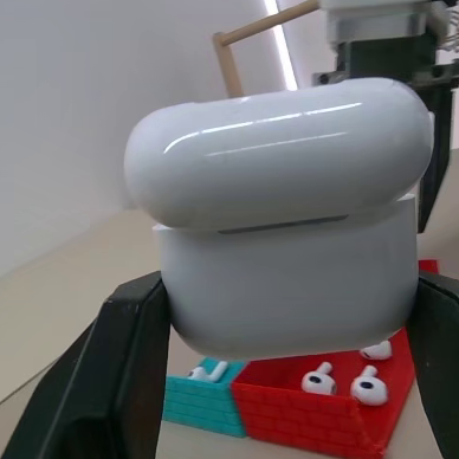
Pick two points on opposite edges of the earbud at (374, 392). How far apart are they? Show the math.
Real span ≈ 1.8 cm
Endpoints: (357, 376), (385, 402)
Apparent span = sqrt((385 - 357)^2 + (402 - 376)^2) = 38 px
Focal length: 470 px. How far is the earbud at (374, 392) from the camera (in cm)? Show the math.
Depth = focal length * real span / apparent span = 470 * 1.8 / 38 = 22.3 cm
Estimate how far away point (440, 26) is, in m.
0.225
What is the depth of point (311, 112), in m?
0.071
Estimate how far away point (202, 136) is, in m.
0.072
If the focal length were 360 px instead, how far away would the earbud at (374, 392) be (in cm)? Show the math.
Depth = focal length * real span / apparent span = 360 * 1.8 / 38 = 17.1 cm
